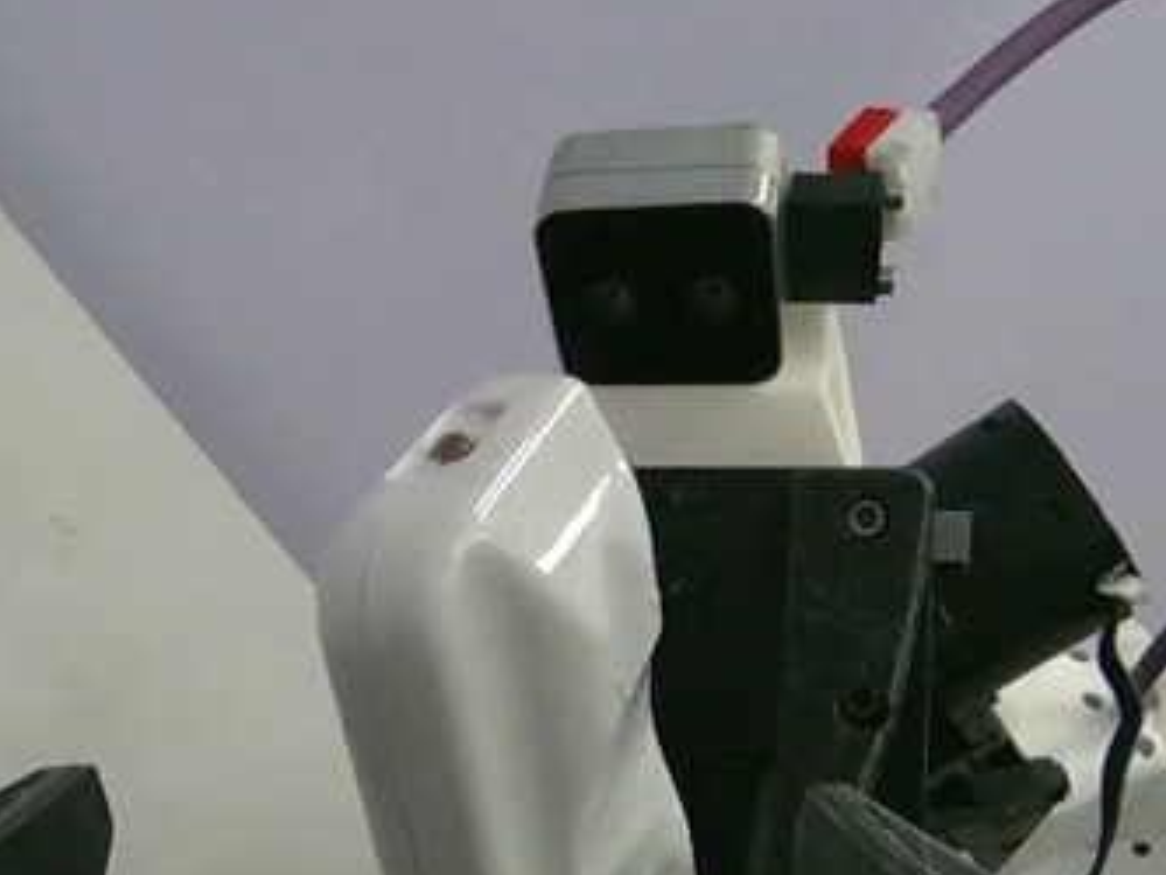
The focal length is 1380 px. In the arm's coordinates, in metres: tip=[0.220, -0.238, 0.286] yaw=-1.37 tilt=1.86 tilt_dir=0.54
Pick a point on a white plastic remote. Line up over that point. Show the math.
White plastic remote: at (484, 589)
Where the gripper would land: (443, 807)
Offset right in the image ≈ -0.020 m, ignoring height (the point only appears right of the landing spot because of the viewpoint)
Offset up in the image ≈ -0.015 m, ignoring height (the point only appears above the landing spot because of the viewpoint)
Image right, in the arm's axes = (cos(yaw), sin(yaw)) = (cos(-1.37), sin(-1.37)) = (0.199, -0.980)
Image up, in the arm's axes = (-sin(yaw), cos(yaw)) = (0.980, 0.199)
Move = offset right × image right + offset up × image up = -0.020 × (0.199, -0.980) + (-0.015) × (0.980, 0.199) = (-0.019, 0.017) m
New position = tip + move = (0.220, -0.238) + (-0.019, 0.017) = (0.201, -0.221) m
Distance to move = √((-0.019)² + 0.017²) = 0.025 m
Lined up to begin with (within 0.02 m)? 0.025 ≥ 0.02, so no
